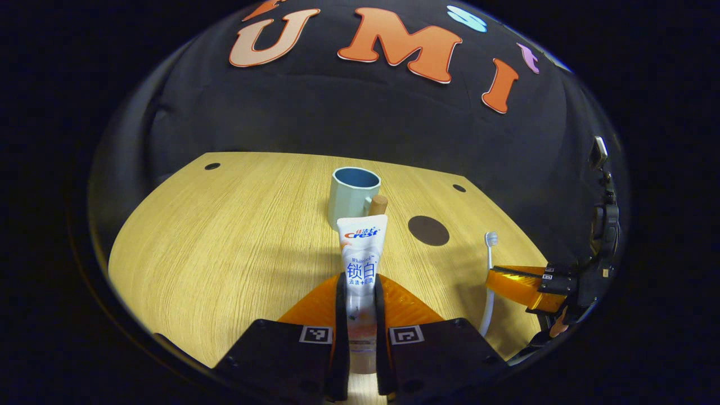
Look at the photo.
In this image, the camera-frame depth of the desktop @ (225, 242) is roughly 244mm.
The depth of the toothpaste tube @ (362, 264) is 128mm.
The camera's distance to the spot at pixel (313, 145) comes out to 580mm.
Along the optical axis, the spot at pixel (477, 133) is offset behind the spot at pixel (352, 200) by 265mm.
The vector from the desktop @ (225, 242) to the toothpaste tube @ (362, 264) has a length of 265mm.
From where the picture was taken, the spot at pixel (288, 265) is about 245mm away.
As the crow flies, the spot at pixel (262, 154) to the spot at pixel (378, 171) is 423mm.
